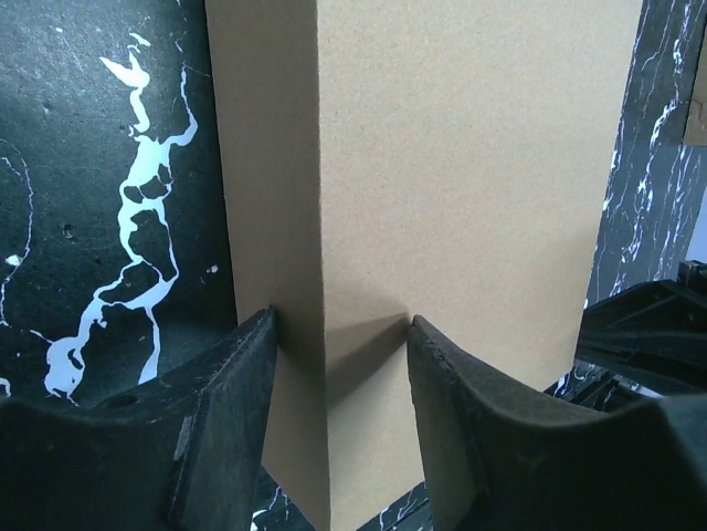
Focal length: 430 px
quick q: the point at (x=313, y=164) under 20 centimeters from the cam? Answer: yes
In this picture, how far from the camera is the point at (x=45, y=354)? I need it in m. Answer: 0.14 meters
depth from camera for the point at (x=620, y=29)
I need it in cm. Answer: 18 centimeters
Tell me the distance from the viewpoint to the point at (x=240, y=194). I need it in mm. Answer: 146 millimeters
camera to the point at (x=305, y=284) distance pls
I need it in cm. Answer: 12 centimeters
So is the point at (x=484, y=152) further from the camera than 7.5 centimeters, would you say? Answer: yes
